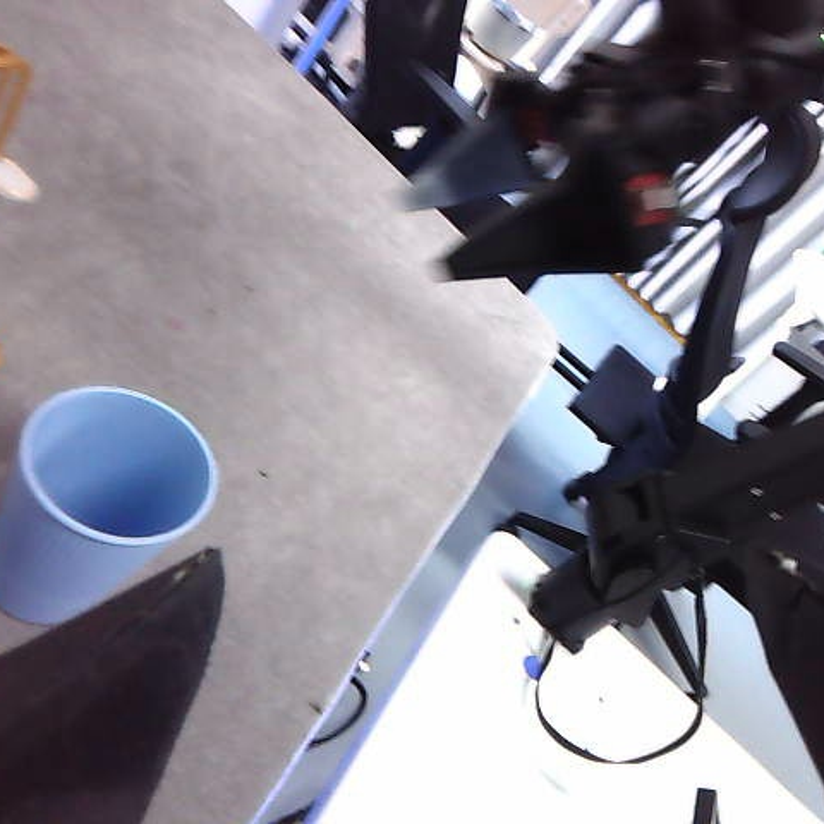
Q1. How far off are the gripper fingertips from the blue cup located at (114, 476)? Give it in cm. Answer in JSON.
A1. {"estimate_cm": 32.6}

